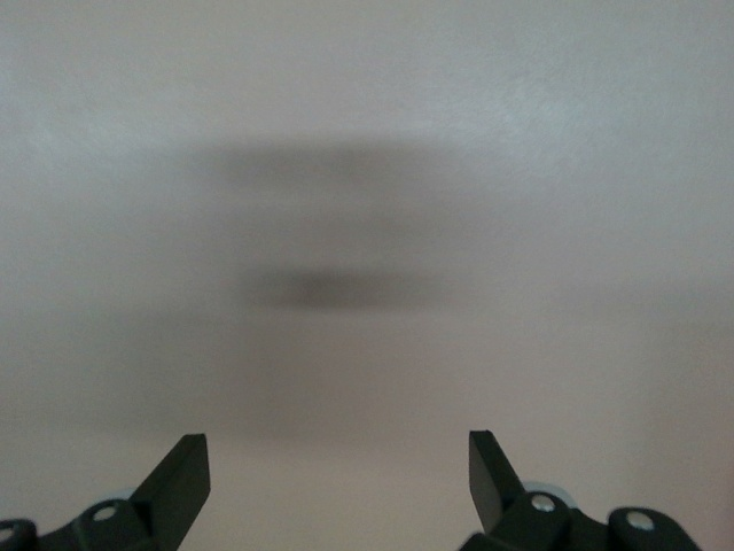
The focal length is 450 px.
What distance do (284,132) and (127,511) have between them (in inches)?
11.36

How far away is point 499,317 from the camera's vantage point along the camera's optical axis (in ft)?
1.19

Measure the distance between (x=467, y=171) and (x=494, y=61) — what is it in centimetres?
7.7

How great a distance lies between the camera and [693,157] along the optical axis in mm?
312

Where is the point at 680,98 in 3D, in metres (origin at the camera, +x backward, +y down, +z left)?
(-0.303, -0.123, -0.214)

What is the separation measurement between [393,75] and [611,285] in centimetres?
23.1

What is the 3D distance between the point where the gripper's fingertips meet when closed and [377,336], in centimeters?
21.6

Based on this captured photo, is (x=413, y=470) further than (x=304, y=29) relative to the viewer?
Yes

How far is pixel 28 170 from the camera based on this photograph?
1.225 feet

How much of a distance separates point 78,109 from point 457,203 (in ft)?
1.02

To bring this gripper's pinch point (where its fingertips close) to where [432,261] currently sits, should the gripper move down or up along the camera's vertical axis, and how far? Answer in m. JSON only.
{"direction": "up", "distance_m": 0.073}

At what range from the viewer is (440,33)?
1.015 feet

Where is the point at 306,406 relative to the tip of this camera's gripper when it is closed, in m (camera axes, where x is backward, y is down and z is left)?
(-0.242, 0.059, 0.047)

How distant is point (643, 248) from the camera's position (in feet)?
1.09

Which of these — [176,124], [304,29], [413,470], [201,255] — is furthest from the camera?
[413,470]

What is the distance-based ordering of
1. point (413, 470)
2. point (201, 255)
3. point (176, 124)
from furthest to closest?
point (413, 470), point (201, 255), point (176, 124)

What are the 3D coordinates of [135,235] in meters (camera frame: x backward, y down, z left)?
(-0.378, -0.035, 0.201)

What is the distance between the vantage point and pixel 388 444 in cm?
40.7

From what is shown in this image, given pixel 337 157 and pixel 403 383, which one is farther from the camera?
pixel 403 383

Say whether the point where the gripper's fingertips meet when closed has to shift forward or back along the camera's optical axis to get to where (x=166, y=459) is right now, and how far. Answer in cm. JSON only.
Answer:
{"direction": "back", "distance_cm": 3.4}

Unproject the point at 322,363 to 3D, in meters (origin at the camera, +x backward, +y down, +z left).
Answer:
(-0.392, 0.076, 0.041)

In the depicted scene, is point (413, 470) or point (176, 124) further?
point (413, 470)

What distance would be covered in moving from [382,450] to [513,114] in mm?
306

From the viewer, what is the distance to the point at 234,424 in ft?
1.38

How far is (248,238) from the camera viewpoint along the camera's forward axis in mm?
368

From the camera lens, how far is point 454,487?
411 millimetres

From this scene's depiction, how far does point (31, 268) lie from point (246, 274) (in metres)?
0.20
